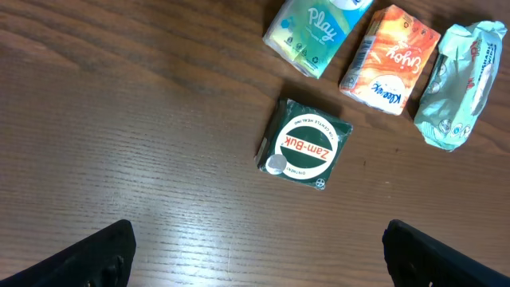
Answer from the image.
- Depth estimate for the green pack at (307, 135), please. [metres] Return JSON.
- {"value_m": 0.206}
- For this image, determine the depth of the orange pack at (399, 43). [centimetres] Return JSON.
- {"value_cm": 20.2}
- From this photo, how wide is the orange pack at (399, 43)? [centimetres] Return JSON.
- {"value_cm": 5.3}
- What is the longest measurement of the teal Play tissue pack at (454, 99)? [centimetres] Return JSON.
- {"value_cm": 11.2}
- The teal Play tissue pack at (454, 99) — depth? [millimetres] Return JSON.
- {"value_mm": 227}
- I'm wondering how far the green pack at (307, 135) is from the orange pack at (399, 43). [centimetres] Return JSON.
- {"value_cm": 10.2}
